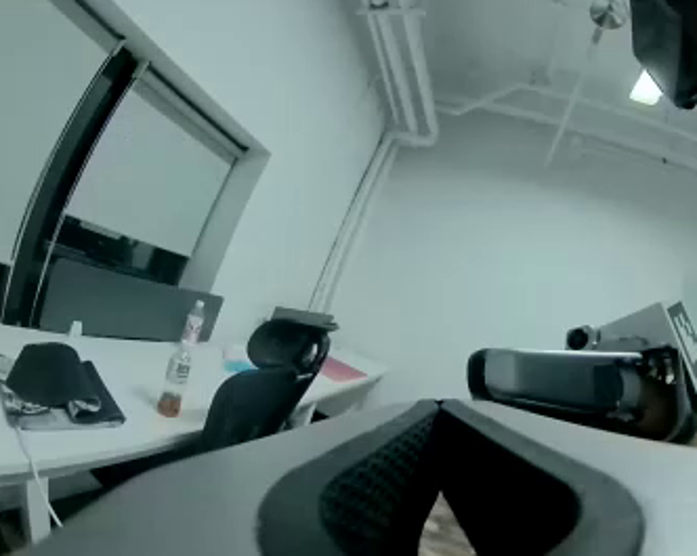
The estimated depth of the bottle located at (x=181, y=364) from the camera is 83.5 cm.
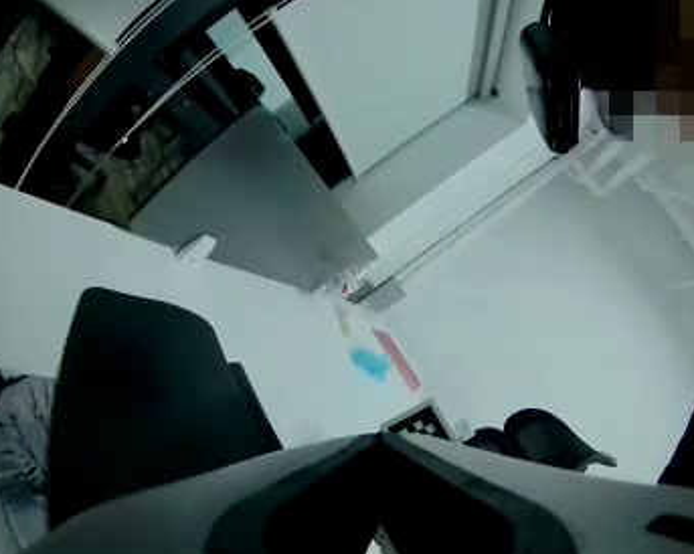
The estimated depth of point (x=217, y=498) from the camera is 6.2 cm.
